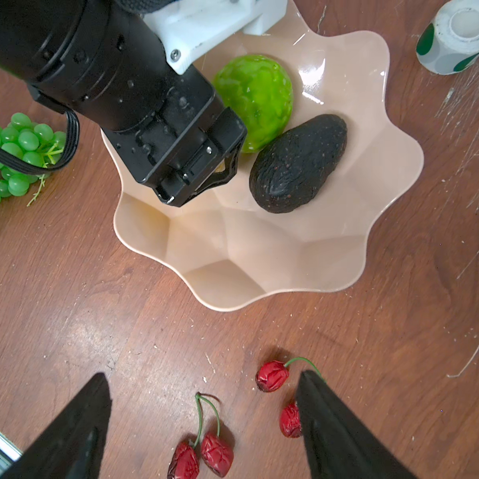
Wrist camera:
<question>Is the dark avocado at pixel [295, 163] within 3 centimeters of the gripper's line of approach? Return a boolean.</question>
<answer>false</answer>
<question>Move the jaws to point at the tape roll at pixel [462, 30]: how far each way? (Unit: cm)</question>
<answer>right 24.1 centimeters; up 13.2 centimeters</answer>
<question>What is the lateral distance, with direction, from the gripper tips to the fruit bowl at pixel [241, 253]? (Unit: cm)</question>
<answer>right 3.7 centimeters</answer>
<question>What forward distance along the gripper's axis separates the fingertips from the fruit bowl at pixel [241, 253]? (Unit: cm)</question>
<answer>15.4 centimeters</answer>
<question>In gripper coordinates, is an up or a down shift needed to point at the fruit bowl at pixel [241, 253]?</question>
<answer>down</answer>
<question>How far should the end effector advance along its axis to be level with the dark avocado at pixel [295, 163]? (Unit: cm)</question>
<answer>15.5 centimeters</answer>
